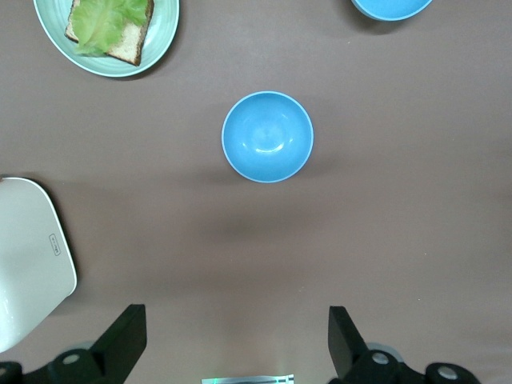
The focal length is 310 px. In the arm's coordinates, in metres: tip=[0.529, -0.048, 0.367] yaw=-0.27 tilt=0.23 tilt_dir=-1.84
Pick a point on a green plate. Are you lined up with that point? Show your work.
Green plate: pixel (163, 32)
Going straight down, the gripper lands at: (251, 170)
Offset right in the picture ~ -0.124 m
Offset up in the picture ~ 0.199 m
Picture right, in the arm's axes = (cos(yaw), sin(yaw)) = (cos(-0.27), sin(-0.27)) = (0.964, -0.267)
Picture up, in the arm's axes = (-sin(yaw), cos(yaw)) = (0.267, 0.964)
Move = offset right * picture right + offset up * picture up = -0.124 * (0.964, -0.267) + 0.199 * (0.267, 0.964) = (-0.066, 0.225) m
Goal = tip + move = (0.529, -0.048) + (-0.066, 0.225) = (0.463, 0.177) m
Distance to move = sqrt((-0.066)**2 + 0.225**2) = 0.234 m
Lined up (within 0.02 m)? 0.234 >= 0.02, so no
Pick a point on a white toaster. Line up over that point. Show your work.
White toaster: pixel (28, 257)
Going straight down, the gripper lands at: (251, 170)
Offset right in the picture ~ -0.324 m
Offset up in the picture ~ -0.106 m
Picture right, in the arm's axes = (cos(yaw), sin(yaw)) = (cos(-0.27), sin(-0.27)) = (0.964, -0.267)
Picture up, in the arm's axes = (-sin(yaw), cos(yaw)) = (0.267, 0.964)
Move = offset right * picture right + offset up * picture up = -0.324 * (0.964, -0.267) + (-0.106) * (0.267, 0.964) = (-0.341, -0.016) m
Goal = tip + move = (0.529, -0.048) + (-0.341, -0.016) = (0.188, -0.064) m
Distance to move = sqrt((-0.341)**2 + (-0.016)**2) = 0.341 m
Lined up to begin with (within 0.02 m)? 0.341 >= 0.02, so no
